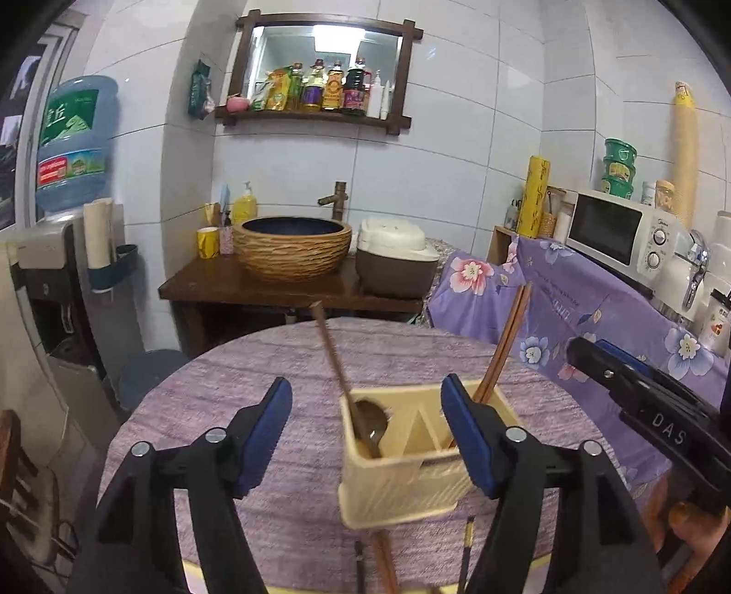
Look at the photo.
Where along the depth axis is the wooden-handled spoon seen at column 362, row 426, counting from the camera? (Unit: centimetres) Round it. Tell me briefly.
Approximately 21 centimeters.
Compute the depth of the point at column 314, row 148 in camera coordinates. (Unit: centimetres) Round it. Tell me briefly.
Around 100 centimeters.
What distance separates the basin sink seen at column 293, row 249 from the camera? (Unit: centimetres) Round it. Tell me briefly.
Roughly 73 centimeters.
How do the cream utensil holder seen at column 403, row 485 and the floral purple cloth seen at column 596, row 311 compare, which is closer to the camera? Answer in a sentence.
The cream utensil holder is in front.
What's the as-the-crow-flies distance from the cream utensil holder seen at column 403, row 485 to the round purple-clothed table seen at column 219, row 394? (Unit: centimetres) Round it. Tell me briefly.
About 32 centimeters, straight-line.
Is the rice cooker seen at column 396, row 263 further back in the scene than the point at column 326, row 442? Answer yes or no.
Yes.
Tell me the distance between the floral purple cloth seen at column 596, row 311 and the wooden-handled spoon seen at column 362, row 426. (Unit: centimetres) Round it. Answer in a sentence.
I'd say 81 centimeters.
